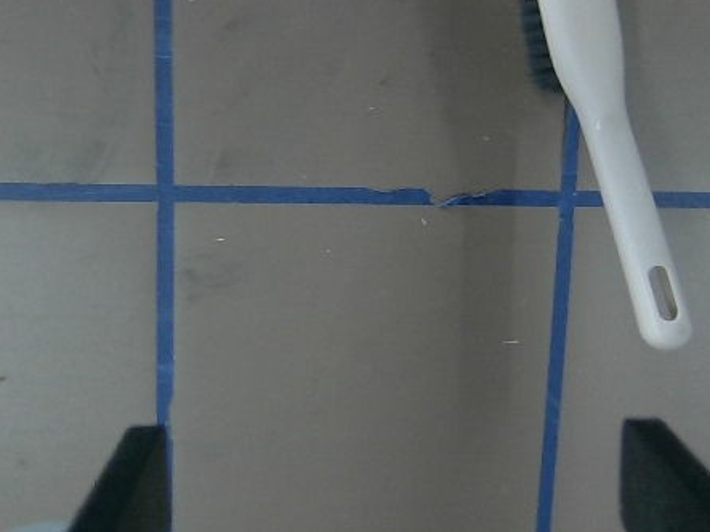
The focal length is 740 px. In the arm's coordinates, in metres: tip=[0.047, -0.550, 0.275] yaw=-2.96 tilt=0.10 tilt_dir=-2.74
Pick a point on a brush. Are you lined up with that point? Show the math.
Brush: pixel (588, 24)
Spot straight below the gripper: (311, 236)
Error right in the picture ≈ 0.140 m
Error up in the picture ≈ 0.115 m
Picture right, in the arm's axes = (cos(yaw), sin(yaw)) = (cos(-2.96), sin(-2.96)) = (-0.984, -0.181)
Picture up, in the arm's axes = (-sin(yaw), cos(yaw)) = (0.181, -0.984)
Move = error right * picture right + error up * picture up = 0.140 * (-0.984, -0.181) + 0.115 * (0.181, -0.984) = (-0.117, -0.139) m
New position = tip + move = (0.047, -0.550) + (-0.117, -0.139) = (-0.070, -0.689) m
Distance to move = sqrt((-0.117)^2 + (-0.139)^2) = 0.182 m
Lined up (within 0.02 m)? 0.182 >= 0.02, so no
